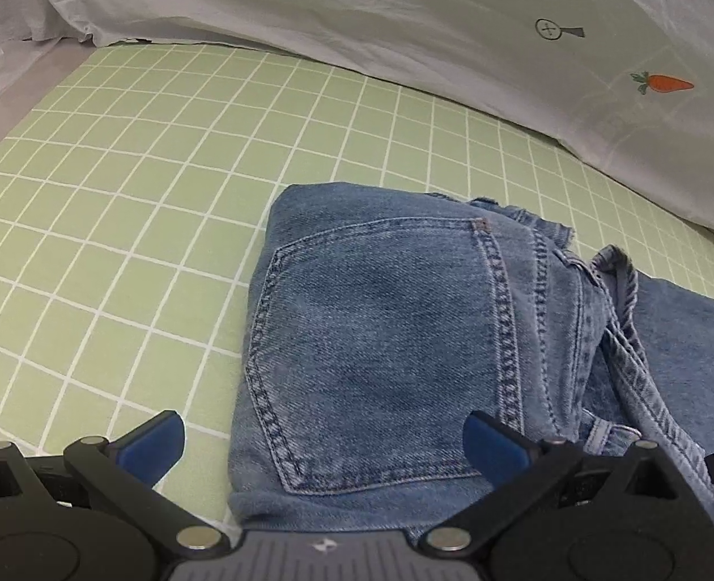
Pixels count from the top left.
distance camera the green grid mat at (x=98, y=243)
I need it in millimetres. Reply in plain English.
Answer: Estimated at 255mm.
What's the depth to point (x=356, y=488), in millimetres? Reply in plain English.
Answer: About 177mm from the camera.
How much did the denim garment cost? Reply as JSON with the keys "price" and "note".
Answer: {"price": null, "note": "The price can't be told from the photo."}
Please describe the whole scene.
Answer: A blue denim garment lies bunched up on a green surface marked with a grid of white lines, with a stitched pocket facing up. A pale cloth with small printed pictures hangs along the back. Dark gripper parts with blue pads reach in from the bottom edge.
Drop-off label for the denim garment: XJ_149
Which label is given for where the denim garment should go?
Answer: XJ_149
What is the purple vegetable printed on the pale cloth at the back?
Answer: It's an orange carrot, not purple.
